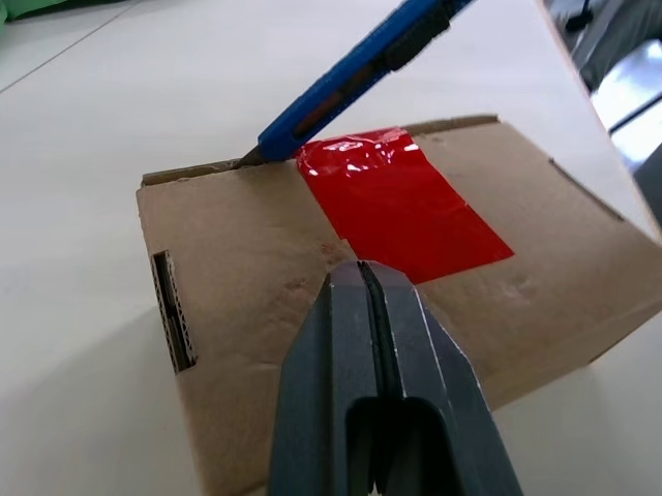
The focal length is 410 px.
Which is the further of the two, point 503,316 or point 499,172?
point 499,172

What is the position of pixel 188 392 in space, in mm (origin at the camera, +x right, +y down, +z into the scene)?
(-30, 30, 86)

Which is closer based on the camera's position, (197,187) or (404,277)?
(404,277)

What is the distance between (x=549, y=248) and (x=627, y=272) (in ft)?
0.072

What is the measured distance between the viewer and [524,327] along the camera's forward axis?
10.4 cm

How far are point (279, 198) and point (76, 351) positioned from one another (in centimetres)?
9.5

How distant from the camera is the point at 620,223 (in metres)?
0.132

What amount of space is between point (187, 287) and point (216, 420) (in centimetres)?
3.7

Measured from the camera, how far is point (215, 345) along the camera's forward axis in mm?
94

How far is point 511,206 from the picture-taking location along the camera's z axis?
0.137 m

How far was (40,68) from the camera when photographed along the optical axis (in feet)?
0.967

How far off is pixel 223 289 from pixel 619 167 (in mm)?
262

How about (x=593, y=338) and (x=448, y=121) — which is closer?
(x=593, y=338)

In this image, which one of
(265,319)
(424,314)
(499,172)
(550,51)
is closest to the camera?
(424,314)

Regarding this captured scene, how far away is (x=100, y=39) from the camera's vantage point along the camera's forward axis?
0.332m

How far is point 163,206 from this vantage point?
0.125 metres

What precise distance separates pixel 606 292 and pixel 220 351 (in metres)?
0.105

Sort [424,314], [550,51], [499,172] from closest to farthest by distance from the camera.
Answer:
[424,314] < [499,172] < [550,51]

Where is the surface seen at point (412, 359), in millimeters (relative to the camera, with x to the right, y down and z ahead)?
(12, 17, 61)

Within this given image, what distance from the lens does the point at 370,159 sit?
14.7 cm

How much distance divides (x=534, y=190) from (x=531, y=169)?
1.3cm

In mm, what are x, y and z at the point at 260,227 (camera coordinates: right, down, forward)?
(-21, -6, 121)

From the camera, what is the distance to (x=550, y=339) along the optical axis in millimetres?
101
